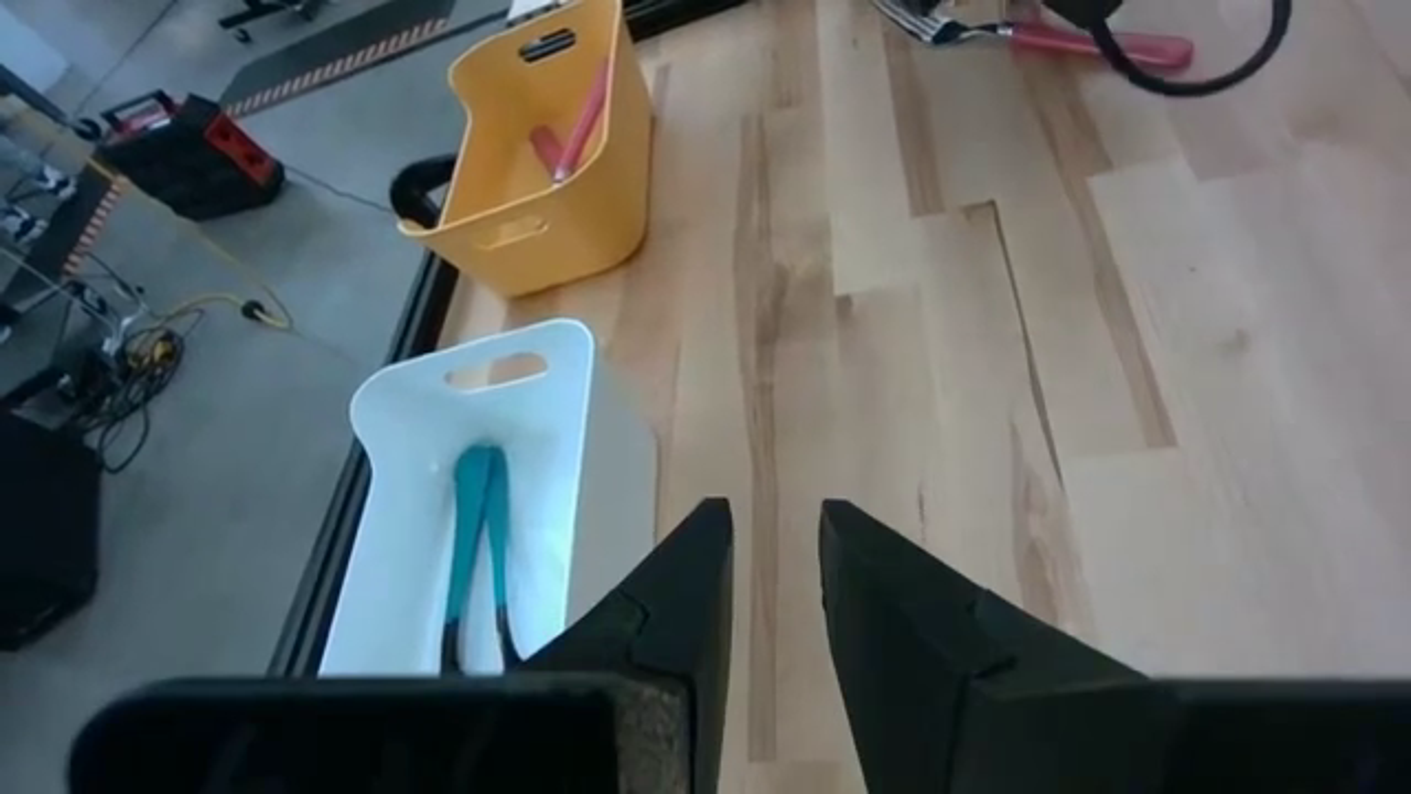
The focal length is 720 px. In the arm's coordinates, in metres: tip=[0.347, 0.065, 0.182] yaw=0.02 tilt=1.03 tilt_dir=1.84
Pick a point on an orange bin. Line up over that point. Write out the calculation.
Orange bin: pixel (532, 232)
Where the gripper would land: (942, 751)
Gap right in the image ≈ -0.173 m
Gap up in the image ≈ 0.275 m
Image right, in the arm's axes = (cos(yaw), sin(yaw)) = (cos(0.02), sin(0.02)) = (1.000, 0.020)
Image up, in the arm's axes = (-sin(yaw), cos(yaw)) = (-0.020, 1.000)
Move = gap right * image right + gap up * image up = -0.173 * (1.000, 0.020) + 0.275 * (-0.020, 1.000) = (-0.178, 0.272) m
Target = tip + move = (0.347, 0.065) + (-0.178, 0.272) = (0.169, 0.337) m
Length of the move = sqrt((-0.178)^2 + 0.272^2) = 0.325 m
Lined up already (within 0.02 m)? 0.325 >= 0.02, so no
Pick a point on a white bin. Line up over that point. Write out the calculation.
White bin: pixel (600, 499)
Where the gripper would land: (942, 751)
Gap right in the image ≈ -0.109 m
Gap up in the image ≈ 0.089 m
Image right, in the arm's axes = (cos(yaw), sin(yaw)) = (cos(0.02), sin(0.02)) = (1.000, 0.020)
Image up, in the arm's axes = (-sin(yaw), cos(yaw)) = (-0.020, 1.000)
Move = gap right * image right + gap up * image up = -0.109 * (1.000, 0.020) + 0.089 * (-0.020, 1.000) = (-0.111, 0.087) m
Target = tip + move = (0.347, 0.065) + (-0.111, 0.087) = (0.236, 0.152) m
Length of the move = sqrt((-0.111)^2 + 0.087^2) = 0.141 m
Lined up already (within 0.02 m)? 0.141 >= 0.02, so no
